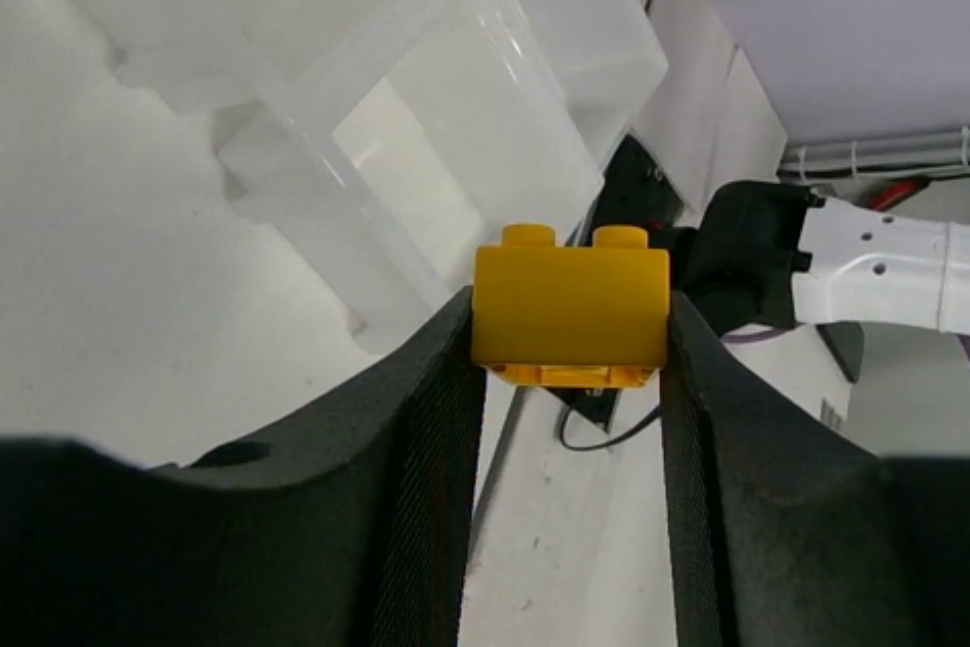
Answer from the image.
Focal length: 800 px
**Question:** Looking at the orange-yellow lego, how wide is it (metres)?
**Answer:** 0.030 meters

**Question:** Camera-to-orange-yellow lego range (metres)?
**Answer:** 0.121 meters

